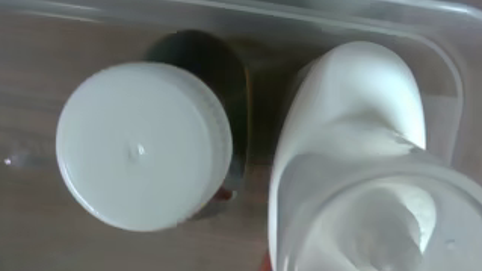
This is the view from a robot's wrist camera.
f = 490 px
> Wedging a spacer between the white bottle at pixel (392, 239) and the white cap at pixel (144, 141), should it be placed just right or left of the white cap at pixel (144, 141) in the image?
right
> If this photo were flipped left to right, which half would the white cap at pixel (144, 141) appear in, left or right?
right
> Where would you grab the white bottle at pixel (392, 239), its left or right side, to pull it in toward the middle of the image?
left
